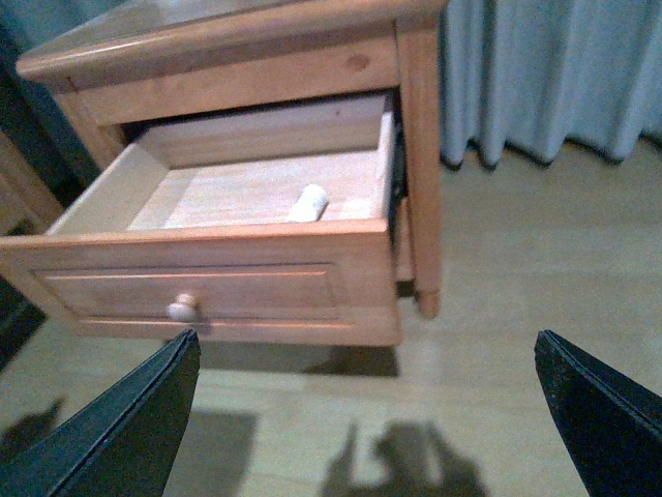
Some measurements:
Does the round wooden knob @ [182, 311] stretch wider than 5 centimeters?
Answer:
no
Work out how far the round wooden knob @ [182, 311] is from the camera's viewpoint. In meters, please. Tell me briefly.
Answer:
The round wooden knob @ [182, 311] lies at roughly 0.355 meters from the camera.
